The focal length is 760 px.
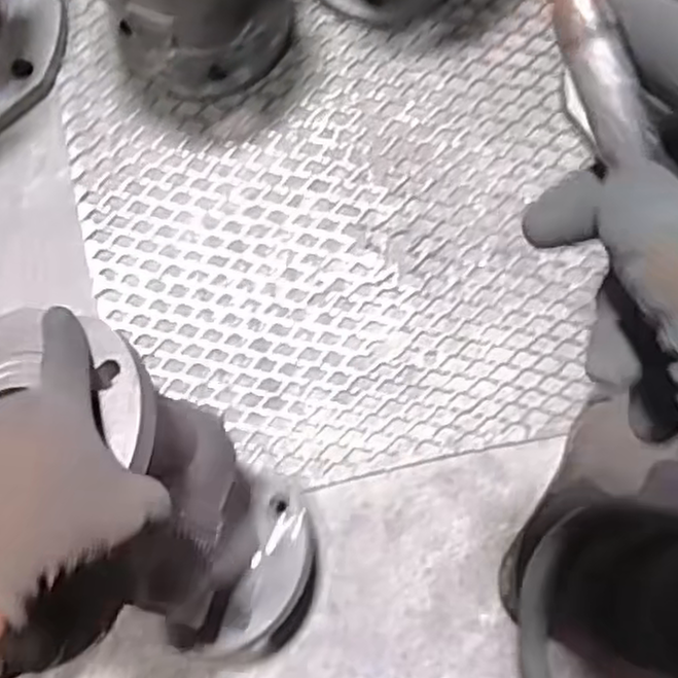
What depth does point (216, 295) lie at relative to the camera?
0.765 m

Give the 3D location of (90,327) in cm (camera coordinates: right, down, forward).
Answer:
(-15.5, -0.5, 45.9)

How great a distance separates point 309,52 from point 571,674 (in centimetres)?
66.9

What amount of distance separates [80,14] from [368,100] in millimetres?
313

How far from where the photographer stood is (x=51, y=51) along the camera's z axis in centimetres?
77.5

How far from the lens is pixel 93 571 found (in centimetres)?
66.8

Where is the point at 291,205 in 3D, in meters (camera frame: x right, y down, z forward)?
(-0.051, -0.131, 0.773)

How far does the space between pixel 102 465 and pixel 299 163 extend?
1.574 feet

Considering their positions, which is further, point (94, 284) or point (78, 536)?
point (94, 284)

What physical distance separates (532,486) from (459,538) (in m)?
0.089

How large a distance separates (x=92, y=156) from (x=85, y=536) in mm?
521

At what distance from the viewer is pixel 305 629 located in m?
0.722

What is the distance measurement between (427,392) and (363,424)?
0.070m

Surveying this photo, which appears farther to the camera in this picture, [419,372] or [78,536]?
[419,372]

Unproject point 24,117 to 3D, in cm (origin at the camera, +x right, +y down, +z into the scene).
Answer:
(-32.3, -22.1, 76.8)

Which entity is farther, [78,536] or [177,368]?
[177,368]

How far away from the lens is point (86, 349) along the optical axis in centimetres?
44.1

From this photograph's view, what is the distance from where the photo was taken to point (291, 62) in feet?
2.582

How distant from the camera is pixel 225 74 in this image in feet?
2.503

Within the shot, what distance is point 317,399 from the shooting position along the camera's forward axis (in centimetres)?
74.7

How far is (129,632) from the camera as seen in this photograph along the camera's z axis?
715mm
